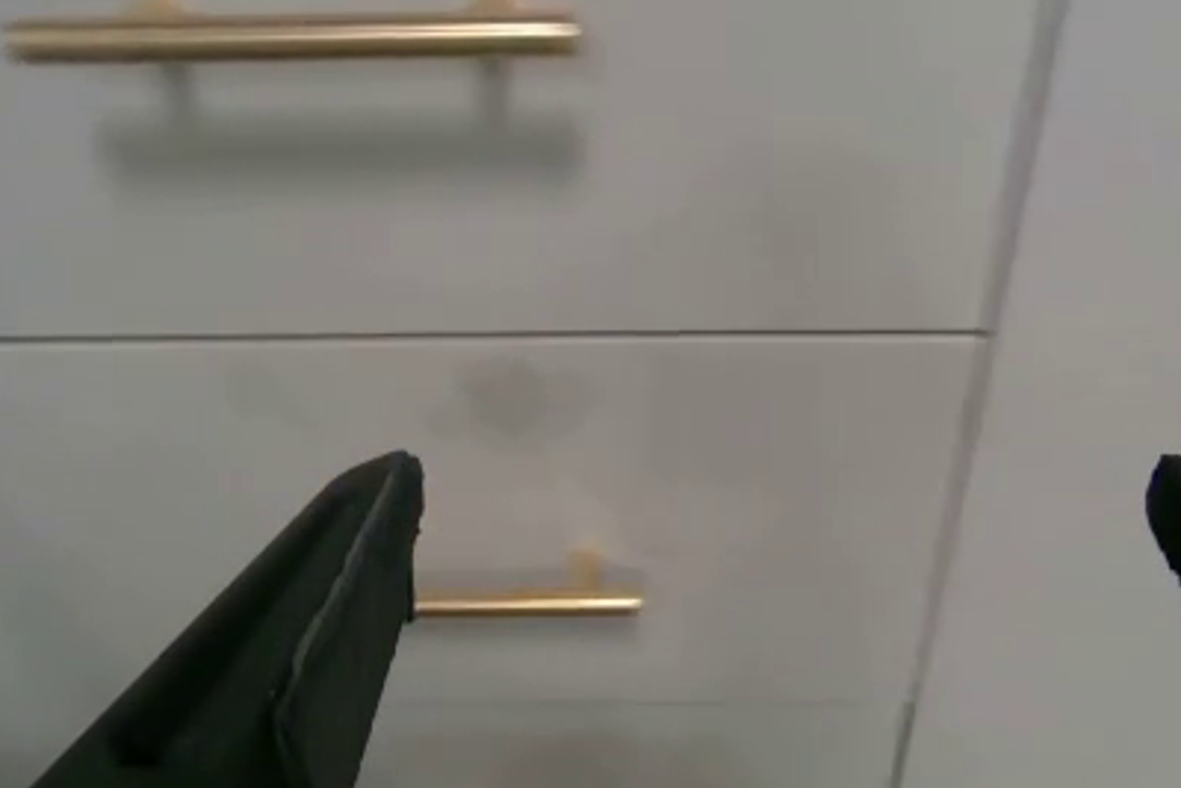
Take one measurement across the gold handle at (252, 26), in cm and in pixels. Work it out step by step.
Real size ≈ 13.2 cm
Edges: (4, 32), (576, 20)
Apparent size = √((576 - 4)² + (32 - 20)²) = 572 px
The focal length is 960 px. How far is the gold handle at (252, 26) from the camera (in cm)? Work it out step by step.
Depth = focal length · real size / apparent size = 960 · 13.2 / 572 = 22.2 cm
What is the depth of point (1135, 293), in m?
0.297
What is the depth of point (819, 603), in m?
0.404
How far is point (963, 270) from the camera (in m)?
0.291
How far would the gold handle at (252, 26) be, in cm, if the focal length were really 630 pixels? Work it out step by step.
Depth = focal length · real size / apparent size = 630 · 13.2 / 572 = 14.5 cm
